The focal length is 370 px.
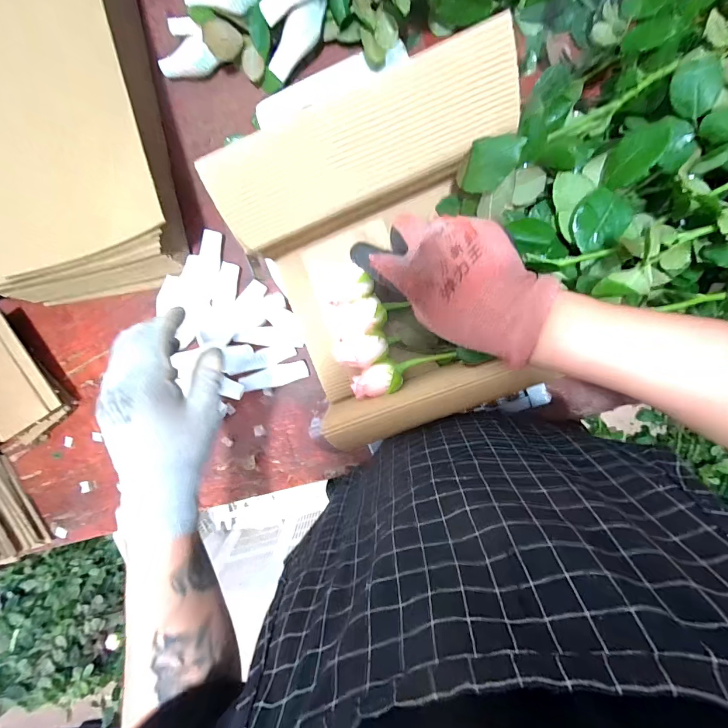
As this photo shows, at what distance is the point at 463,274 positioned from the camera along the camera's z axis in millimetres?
244

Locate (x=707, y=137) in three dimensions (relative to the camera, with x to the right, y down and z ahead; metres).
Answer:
(0.250, -0.165, 0.271)

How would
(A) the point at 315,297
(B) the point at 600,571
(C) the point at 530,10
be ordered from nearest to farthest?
(B) the point at 600,571 → (A) the point at 315,297 → (C) the point at 530,10

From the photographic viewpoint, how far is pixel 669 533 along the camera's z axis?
0.17m

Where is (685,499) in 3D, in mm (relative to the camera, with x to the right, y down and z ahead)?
(161, 68, 186)

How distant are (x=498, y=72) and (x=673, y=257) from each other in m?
0.18

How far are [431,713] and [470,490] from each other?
0.11 meters

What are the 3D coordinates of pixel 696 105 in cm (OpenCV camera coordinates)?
(24.0, -18.6, 26.8)

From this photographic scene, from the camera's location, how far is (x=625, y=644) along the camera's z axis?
0.427 ft

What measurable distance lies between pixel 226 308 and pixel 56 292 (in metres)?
0.21

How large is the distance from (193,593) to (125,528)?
7.0 cm

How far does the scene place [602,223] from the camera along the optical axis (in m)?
0.28

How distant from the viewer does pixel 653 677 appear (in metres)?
0.12

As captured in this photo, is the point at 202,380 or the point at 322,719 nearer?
the point at 322,719

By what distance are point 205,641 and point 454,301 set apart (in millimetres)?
313

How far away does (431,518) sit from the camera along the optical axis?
0.703 feet

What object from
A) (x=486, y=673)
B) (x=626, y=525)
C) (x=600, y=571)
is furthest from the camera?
(x=626, y=525)

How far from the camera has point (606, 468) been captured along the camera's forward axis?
0.749 feet

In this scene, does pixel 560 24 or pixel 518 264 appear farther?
pixel 560 24

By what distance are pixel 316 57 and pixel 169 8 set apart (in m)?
0.18

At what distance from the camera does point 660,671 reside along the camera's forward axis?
0.12 m

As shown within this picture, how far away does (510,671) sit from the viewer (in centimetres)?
12.9
